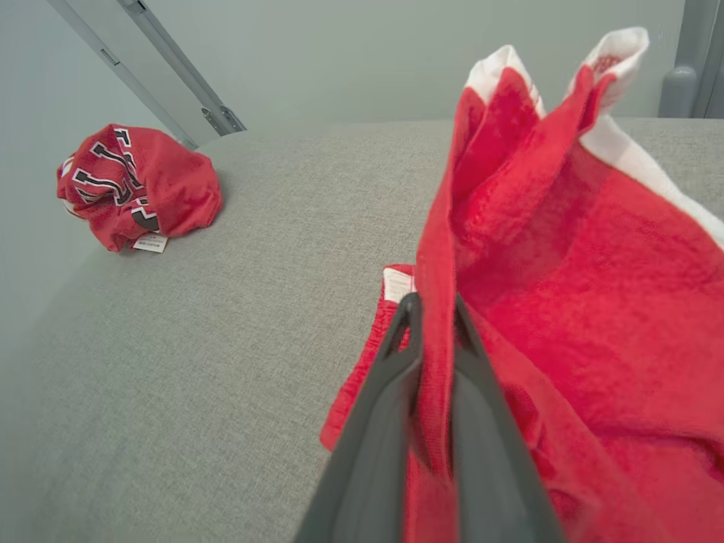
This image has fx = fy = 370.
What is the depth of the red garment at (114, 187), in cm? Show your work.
True span ≈ 14.0 cm
Opposite edges: (62, 201), (210, 163)
Apparent span = √((210 - 62)² + (201 - 163)²) = 153 px
Depth = focal length × true span / apparent span = 370 × 14.0 / 153 = 33.9 cm
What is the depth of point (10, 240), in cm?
59.4
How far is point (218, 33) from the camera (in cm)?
69.5
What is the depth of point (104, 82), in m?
0.687
